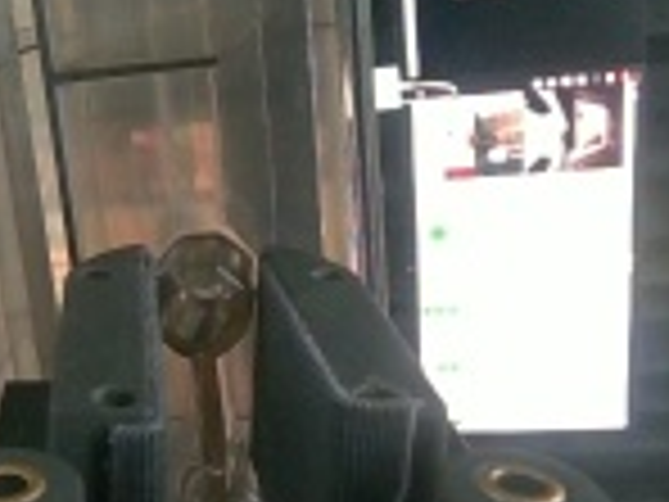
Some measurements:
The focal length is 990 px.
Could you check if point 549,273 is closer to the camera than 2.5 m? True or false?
True.
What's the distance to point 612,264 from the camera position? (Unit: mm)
About 1416 mm.
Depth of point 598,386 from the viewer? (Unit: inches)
About 57.6 in.
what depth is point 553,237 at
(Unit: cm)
About 139.3 cm.
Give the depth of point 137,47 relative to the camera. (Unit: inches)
About 3.6 in.
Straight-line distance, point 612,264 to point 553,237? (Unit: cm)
About 8.8 cm.
